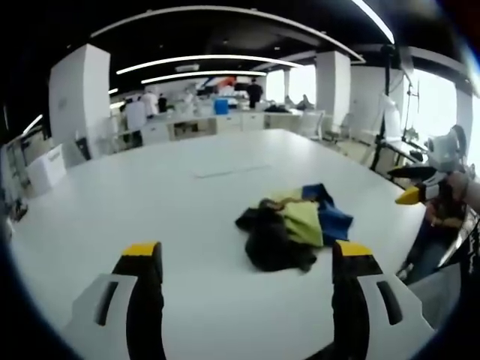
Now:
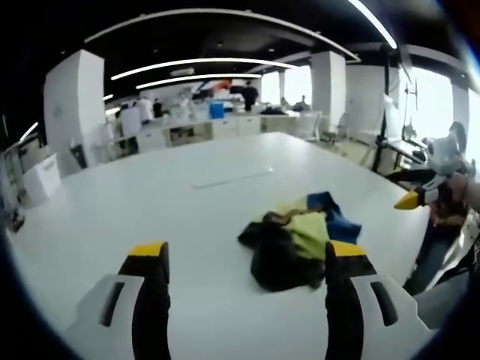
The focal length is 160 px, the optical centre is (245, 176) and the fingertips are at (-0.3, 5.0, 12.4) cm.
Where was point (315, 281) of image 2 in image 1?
[305, 264]
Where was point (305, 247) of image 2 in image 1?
[297, 231]
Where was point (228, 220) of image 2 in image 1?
[227, 207]
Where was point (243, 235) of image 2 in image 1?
[240, 219]
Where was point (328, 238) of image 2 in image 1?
[319, 225]
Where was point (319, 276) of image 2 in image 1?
[309, 260]
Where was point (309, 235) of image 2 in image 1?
[301, 221]
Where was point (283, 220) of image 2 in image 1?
[277, 206]
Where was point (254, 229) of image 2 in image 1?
[250, 215]
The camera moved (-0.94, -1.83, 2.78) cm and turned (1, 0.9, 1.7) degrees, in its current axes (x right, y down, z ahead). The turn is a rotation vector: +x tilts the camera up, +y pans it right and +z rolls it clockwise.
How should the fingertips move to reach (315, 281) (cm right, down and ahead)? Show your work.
In image 1: (305, 264)
Lens distortion: too large to triangulate
Depth ≈ 20.6 cm
Right of the camera ≈ 11.7 cm
Down from the camera ≈ 17.6 cm
Offset = (right, down, depth) − fingertips = (11.7, 17.6, 20.6) − (-0.3, 5.0, 12.4) = (12.0, 12.6, 8.2) cm
If I closed now, would that point be between the fingertips? no
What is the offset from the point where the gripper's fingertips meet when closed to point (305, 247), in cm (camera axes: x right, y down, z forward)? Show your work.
In image 1: (297, 231)
Lens distortion: too large to triangulate
Depth ≈ 24.6 cm
Right of the camera ≈ 10.5 cm
Down from the camera ≈ 12.4 cm
Offset = (right, down, depth) − fingertips = (10.5, 12.4, 24.6) − (-0.3, 5.0, 12.4) = (10.8, 7.4, 12.2) cm
If I closed now, would that point be between the fingertips? no
